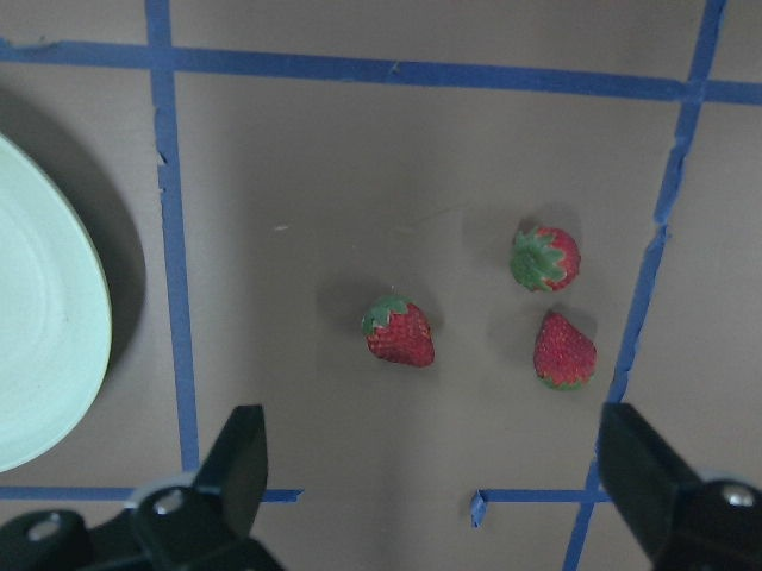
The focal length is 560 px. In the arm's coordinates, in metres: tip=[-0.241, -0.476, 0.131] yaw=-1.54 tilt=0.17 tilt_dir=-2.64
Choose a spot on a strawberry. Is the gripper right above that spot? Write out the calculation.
Strawberry: pixel (395, 327)
Where the gripper would land: (399, 272)
Gap right in the picture ≈ -0.004 m
Gap up in the picture ≈ -0.018 m
Picture right, in the arm's axes = (cos(yaw), sin(yaw)) = (cos(-1.54), sin(-1.54)) = (0.031, -1.000)
Picture up, in the arm's axes = (-sin(yaw), cos(yaw)) = (1.000, 0.031)
Move = gap right * picture right + gap up * picture up = -0.004 * (0.031, -1.000) + (-0.018) * (1.000, 0.031) = (-0.018, 0.003) m
New position = tip + move = (-0.241, -0.476) + (-0.018, 0.003) = (-0.259, -0.473) m
Length of the move = sqrt((-0.018)^2 + 0.003^2) = 0.018 m
Lined up (within 0.02 m)? 0.018 < 0.02, so yes
